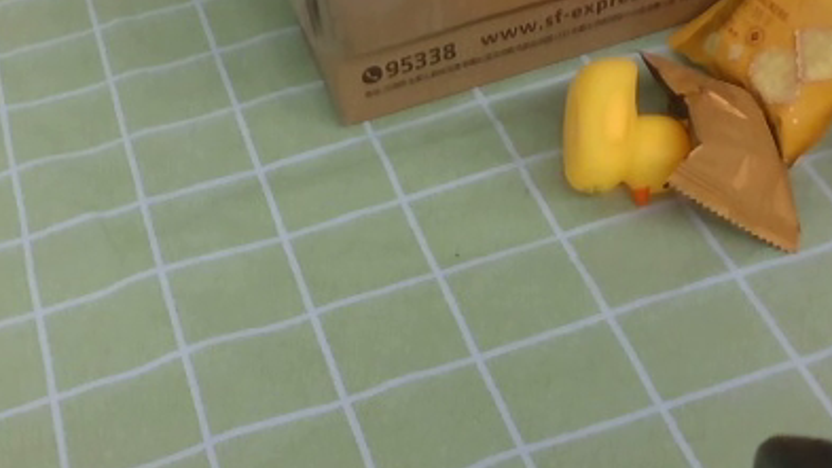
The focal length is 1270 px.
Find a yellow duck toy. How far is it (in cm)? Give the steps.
Position in the image: (617, 145)
Opposite edges: (565, 117), (691, 144)
Size in pixels = sqrt((691 - 565)**2 + (144 - 117)**2) = 129 px
Physical size ~ 4.7 cm
Depth = focal length * physical size / size in pixels = 1270 * 4.7 / 129 = 46.3 cm
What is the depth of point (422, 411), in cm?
43.0
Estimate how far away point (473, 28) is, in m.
0.507
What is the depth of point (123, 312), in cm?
47.5
